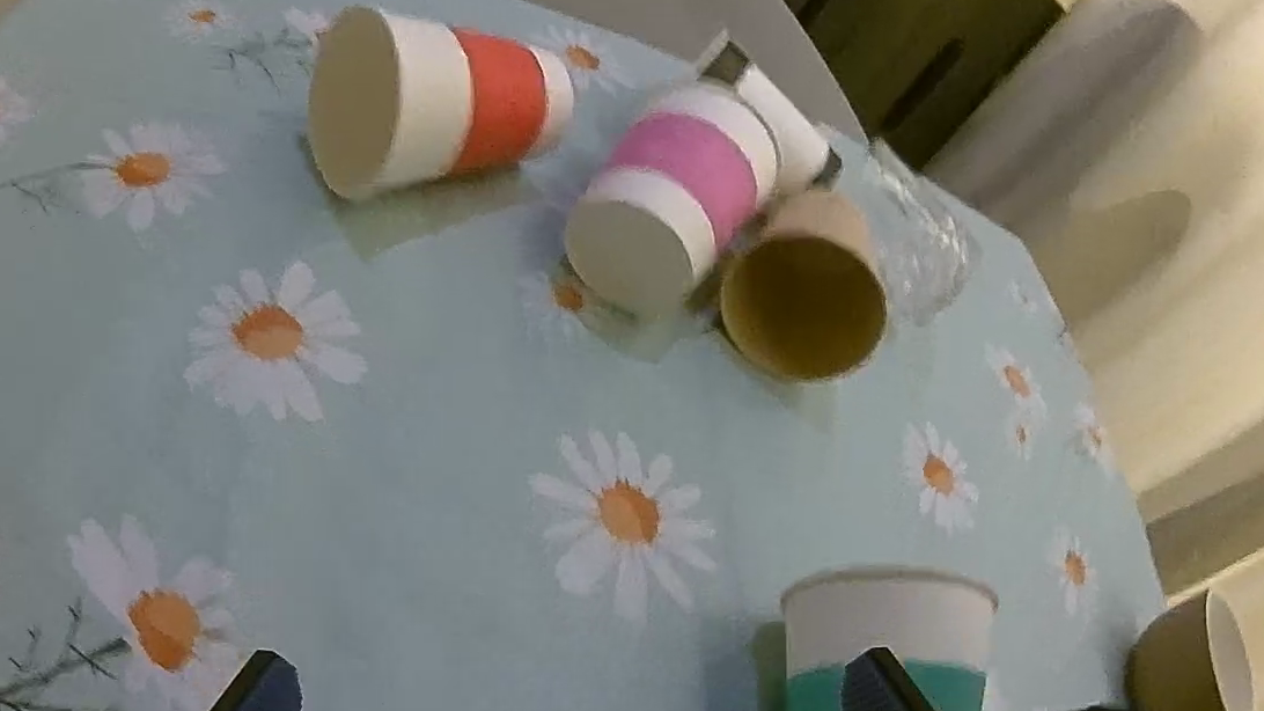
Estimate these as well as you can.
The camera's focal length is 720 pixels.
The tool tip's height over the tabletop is 0.072m.
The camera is 0.192m above the tabletop.
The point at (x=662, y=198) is 0.052m above the tabletop.
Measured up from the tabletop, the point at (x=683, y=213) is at 0.052m.
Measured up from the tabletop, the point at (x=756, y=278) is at 0.024m.
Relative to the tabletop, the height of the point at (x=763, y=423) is 0.000m.
